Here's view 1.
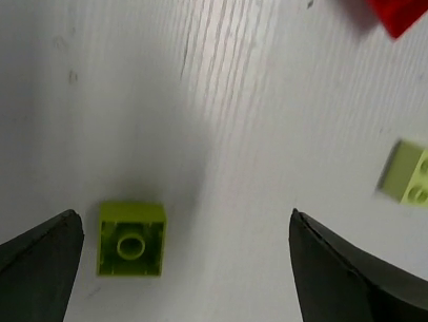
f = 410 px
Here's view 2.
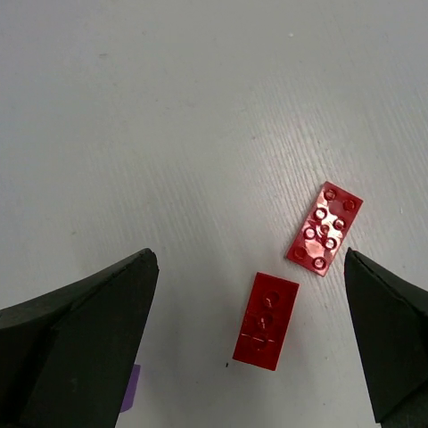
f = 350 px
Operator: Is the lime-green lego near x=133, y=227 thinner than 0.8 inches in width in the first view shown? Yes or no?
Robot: no
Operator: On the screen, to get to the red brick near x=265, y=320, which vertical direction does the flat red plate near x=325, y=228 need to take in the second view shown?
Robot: down
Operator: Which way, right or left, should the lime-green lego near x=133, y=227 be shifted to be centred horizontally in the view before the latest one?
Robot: right
